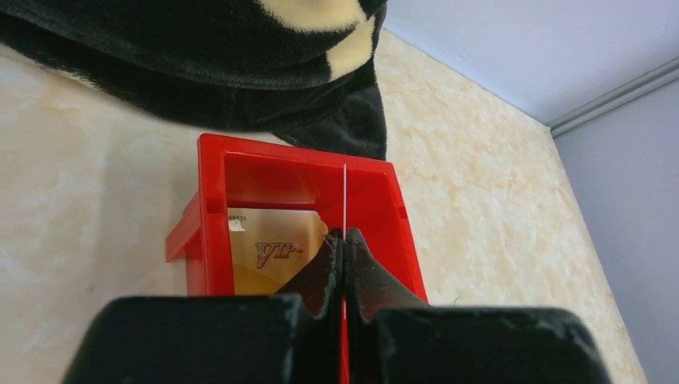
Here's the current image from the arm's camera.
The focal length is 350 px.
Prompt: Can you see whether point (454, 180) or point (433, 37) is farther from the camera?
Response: point (433, 37)

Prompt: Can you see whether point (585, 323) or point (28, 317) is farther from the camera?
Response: point (585, 323)

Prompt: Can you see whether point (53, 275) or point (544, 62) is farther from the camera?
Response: point (544, 62)

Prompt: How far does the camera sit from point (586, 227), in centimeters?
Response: 60.8

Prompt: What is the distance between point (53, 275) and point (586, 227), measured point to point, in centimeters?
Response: 72.2

